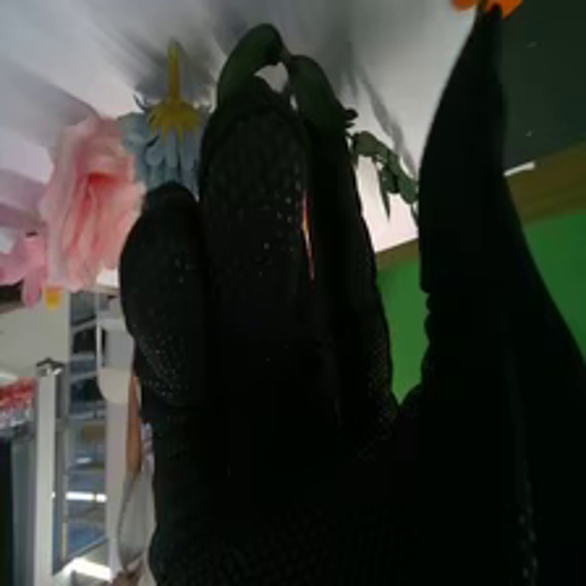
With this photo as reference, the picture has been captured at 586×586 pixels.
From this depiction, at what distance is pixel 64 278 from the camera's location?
4.91 inches

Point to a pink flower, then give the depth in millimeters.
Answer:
(92, 197), 123 millimeters

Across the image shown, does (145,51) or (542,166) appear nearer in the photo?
(145,51)

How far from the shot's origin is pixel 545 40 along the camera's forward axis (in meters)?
0.117

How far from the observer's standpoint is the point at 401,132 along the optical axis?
0.151 meters

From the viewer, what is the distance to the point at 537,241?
0.984 ft

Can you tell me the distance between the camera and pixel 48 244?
0.119 metres

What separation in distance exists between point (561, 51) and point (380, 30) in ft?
0.270

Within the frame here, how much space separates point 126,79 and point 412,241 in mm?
253

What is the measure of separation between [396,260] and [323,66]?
0.241 metres

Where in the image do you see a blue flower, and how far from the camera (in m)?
(160, 142), 0.092 m

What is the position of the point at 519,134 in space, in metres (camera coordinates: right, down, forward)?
(0.127, -0.050, 0.167)

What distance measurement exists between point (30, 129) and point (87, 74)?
0.129ft

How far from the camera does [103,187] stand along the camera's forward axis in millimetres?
125

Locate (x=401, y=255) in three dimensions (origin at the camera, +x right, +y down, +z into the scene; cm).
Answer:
(11.3, -2.2, 31.5)

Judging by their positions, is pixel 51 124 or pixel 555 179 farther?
pixel 555 179

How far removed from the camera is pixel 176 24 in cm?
9.5

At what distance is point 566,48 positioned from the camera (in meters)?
0.122

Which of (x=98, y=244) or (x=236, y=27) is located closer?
(x=236, y=27)
